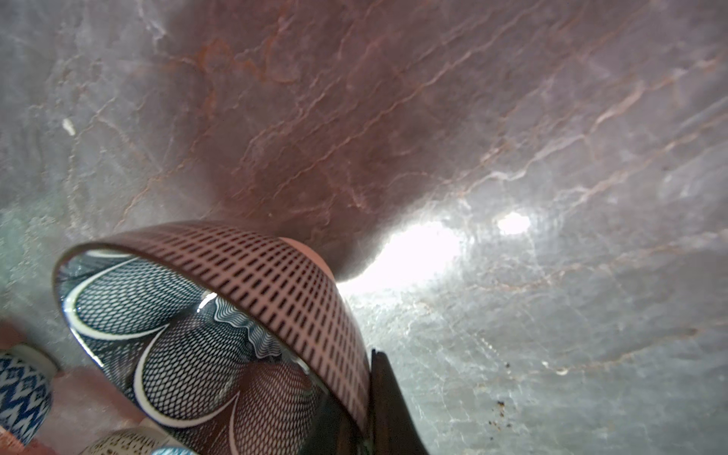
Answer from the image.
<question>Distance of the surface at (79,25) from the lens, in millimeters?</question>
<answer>106 millimeters</answer>
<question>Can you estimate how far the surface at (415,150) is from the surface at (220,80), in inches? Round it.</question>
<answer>3 inches</answer>
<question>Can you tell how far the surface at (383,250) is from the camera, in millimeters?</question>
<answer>127 millimeters</answer>
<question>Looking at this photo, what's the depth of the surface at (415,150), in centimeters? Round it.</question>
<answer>10 centimeters</answer>
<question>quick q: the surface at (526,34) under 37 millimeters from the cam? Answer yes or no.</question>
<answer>no</answer>
